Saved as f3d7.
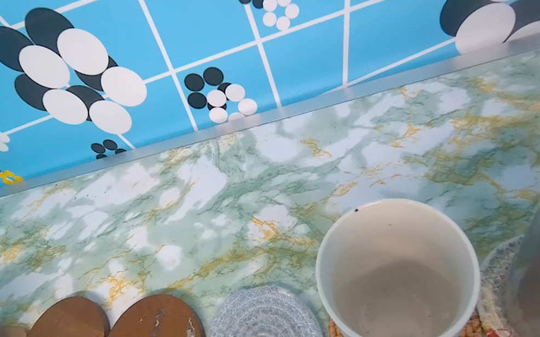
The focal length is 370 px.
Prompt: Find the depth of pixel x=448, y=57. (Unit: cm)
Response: Roughly 44.8cm.

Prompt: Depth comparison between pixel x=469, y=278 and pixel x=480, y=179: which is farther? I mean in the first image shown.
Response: Pixel x=480, y=179.

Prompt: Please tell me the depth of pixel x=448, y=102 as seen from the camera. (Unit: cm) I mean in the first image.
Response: Roughly 38.6cm.

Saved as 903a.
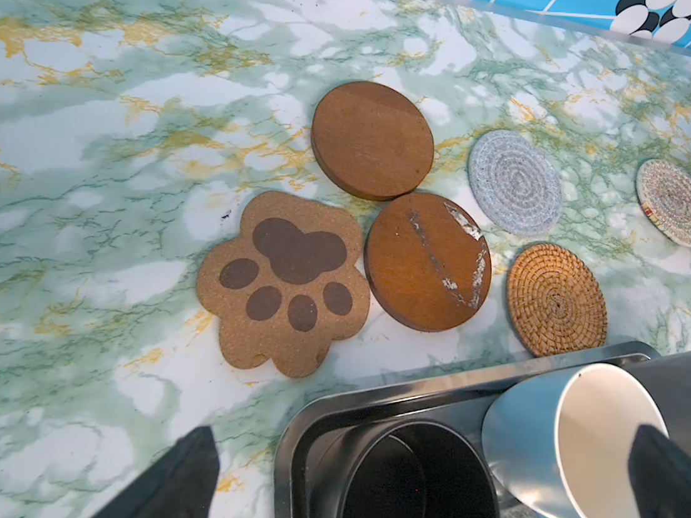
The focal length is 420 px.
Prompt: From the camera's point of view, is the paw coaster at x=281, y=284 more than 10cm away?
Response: Yes.

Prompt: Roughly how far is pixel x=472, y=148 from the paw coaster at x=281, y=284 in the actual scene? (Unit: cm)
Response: Roughly 21.7cm.

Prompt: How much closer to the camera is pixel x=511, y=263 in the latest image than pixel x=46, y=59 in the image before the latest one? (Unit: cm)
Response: 6.8cm.

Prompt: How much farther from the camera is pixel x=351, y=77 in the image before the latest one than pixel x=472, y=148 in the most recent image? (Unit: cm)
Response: 7.5cm.

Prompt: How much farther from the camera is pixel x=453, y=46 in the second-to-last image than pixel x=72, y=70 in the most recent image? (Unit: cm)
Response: 10.3cm.

